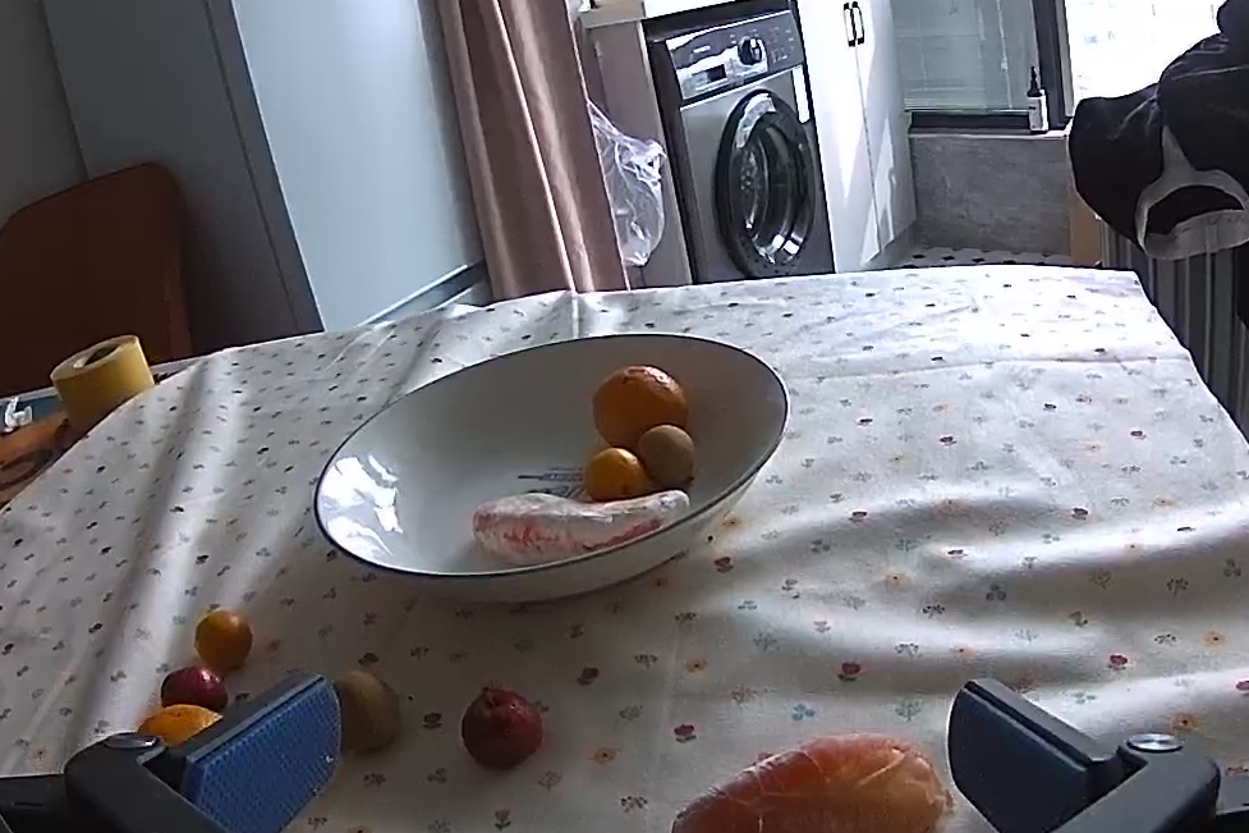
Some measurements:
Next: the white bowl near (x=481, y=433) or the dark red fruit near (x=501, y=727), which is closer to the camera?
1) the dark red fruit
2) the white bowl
1
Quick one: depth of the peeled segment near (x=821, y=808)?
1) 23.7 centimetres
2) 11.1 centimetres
1
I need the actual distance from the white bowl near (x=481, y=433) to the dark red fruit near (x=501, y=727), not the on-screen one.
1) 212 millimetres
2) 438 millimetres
1
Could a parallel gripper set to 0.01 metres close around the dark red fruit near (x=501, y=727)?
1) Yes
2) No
2
